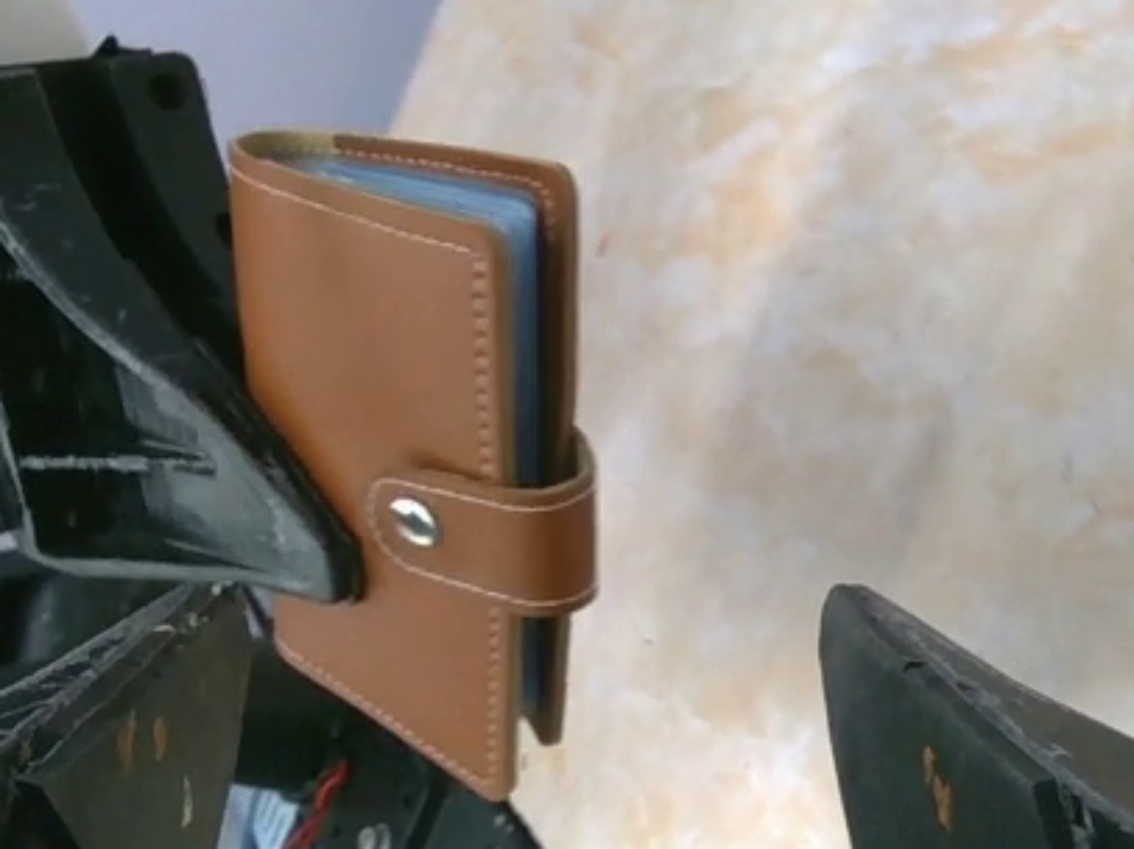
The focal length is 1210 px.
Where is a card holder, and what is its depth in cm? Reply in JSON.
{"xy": [403, 238], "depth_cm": 18.3}
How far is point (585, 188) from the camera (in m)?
0.49
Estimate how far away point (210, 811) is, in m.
0.13
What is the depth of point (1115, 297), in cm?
27.1
